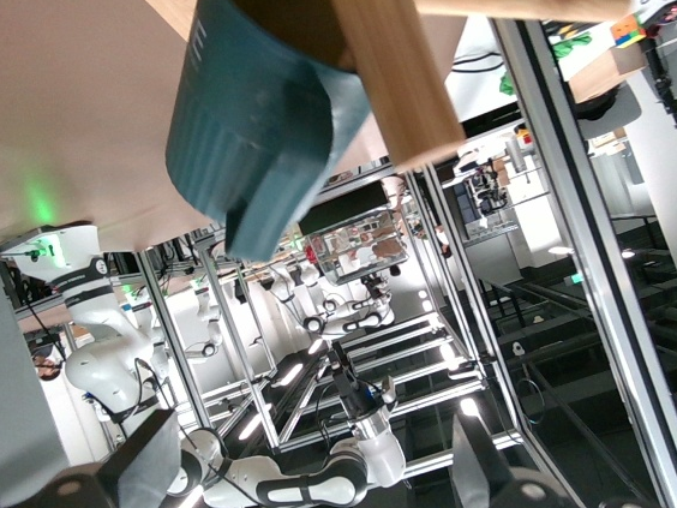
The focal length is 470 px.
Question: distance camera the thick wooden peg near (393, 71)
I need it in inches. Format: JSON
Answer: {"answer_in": 5.4}

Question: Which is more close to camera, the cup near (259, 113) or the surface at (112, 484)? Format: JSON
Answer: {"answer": "surface at (112, 484)"}

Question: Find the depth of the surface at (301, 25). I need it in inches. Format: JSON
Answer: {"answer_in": 6.0}

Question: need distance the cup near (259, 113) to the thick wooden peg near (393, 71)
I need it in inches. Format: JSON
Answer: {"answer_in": 1.8}

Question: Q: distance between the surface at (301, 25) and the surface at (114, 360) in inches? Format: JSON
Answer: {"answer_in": 44.2}

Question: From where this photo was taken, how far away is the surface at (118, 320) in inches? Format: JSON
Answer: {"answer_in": 45.8}

